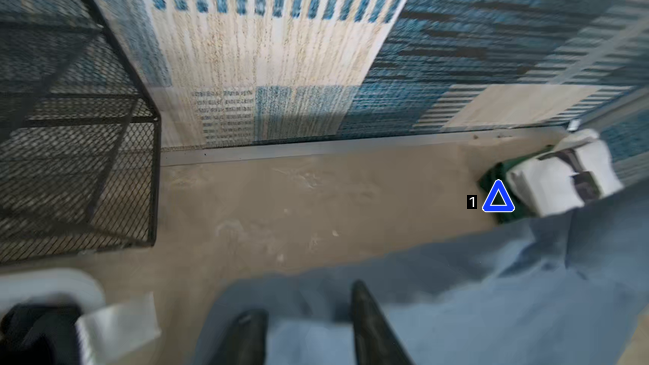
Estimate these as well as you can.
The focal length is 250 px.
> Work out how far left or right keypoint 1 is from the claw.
30.0 centimetres to the right
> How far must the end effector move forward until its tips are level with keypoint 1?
25.9 centimetres
